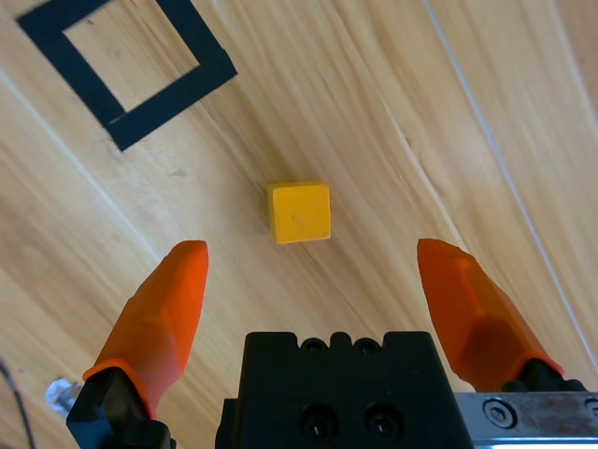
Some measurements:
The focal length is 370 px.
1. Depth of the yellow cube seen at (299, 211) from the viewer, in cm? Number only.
25.6
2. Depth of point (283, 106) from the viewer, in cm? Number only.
27.8
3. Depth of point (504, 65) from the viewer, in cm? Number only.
30.5
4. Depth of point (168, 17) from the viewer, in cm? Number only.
25.1
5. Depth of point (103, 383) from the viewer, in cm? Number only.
8.0
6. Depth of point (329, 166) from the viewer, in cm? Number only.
29.4
